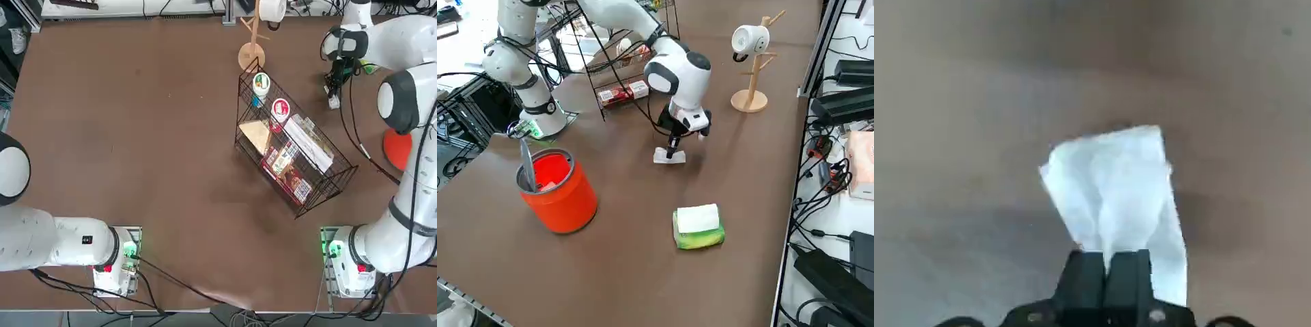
Q1. Which is closer to the camera if you compare the point at [1056, 271] and the point at [1064, 181]? Tell me briefly.
A1. The point at [1064, 181], I think.

Q2. Which is closer to the camera if you compare the white tissue near [1117, 187] and the point at [1188, 269]? Tell me briefly.
A2. The white tissue near [1117, 187], I think.

Q3. Where along the depth axis is the point at [1126, 0], counting from the camera? In cm, please. Tell me briefly.
A3. About 14.4 cm.

Q4. What's the camera's distance to the point at [1177, 21]? In cm, please. Tell me briefly.
A4. Approximately 14.5 cm.

Q5. Please tell me the depth of the point at [1205, 119] as seen from the camera. In cm, please. Tell me briefly.
A5. Somewhere near 16.1 cm.

